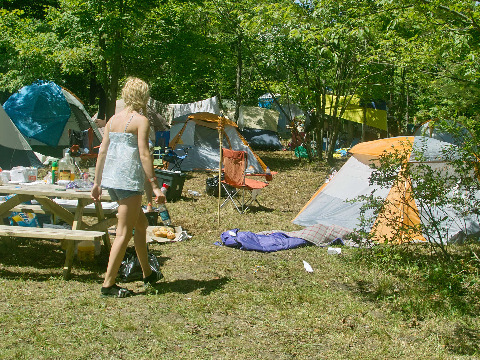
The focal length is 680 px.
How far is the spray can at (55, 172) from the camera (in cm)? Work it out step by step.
Edges: (54, 161), (54, 183)
Actual size ≈ 20.6 cm
Apparent size = 183 − 161 = 22 px
Distance from the camera = focal length × actual size ÷ apparent size = 680 × 20.6 ÷ 22 = 636.7 cm
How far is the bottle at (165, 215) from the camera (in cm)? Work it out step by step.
Edges: (160, 203), (168, 225)
Actual size ≈ 18.7 cm
Apparent size = √((168 − 160)² + (225 − 203)²) = 23 px
Distance from the camera = focal length × actual size ÷ apparent size = 680 × 18.7 ÷ 23 = 552.9 cm
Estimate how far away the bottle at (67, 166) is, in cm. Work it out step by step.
Edges: (66, 153), (66, 180)
Actual size ≈ 25.5 cm
Apparent size = 180 − 153 = 27 px
Distance from the camera = focal length × actual size ÷ apparent size = 680 × 25.5 ÷ 27 = 642.2 cm
